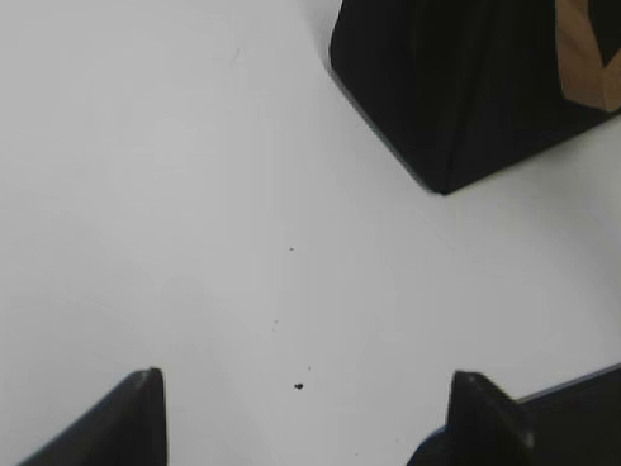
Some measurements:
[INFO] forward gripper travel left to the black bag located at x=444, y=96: 30.6 centimetres
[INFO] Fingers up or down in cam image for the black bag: up
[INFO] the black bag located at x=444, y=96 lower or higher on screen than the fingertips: higher
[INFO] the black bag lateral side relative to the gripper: right
